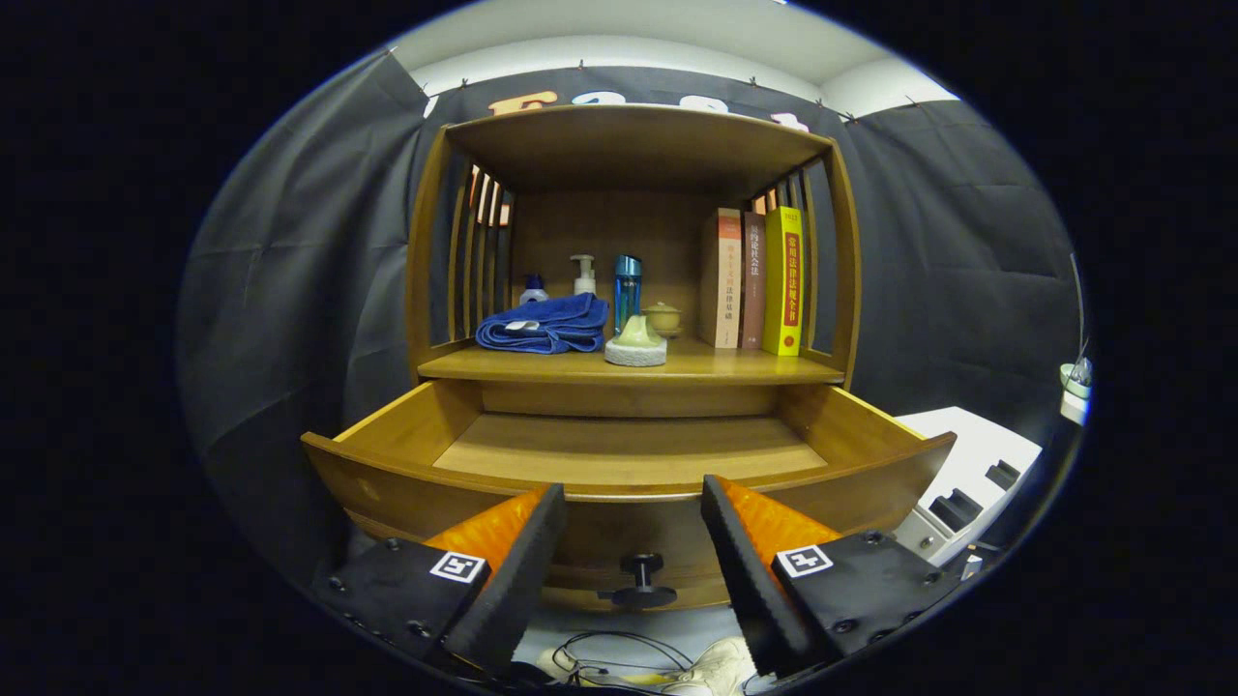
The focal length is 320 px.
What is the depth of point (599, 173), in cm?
51.3
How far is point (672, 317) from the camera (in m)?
0.607
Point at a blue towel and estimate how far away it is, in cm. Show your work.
Pixel: (569, 317)
Edges: (478, 328), (605, 321)
Span in pixels = sqrt((605 - 478)**2 + (328 - 321)**2) = 127 px
Physical span ~ 19.4 cm
Depth = focal length * physical span / span in pixels = 320 * 19.4 / 127 = 48.9 cm
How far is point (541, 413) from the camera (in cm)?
48.3
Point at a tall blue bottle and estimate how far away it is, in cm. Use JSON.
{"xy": [625, 264], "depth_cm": 59.6}
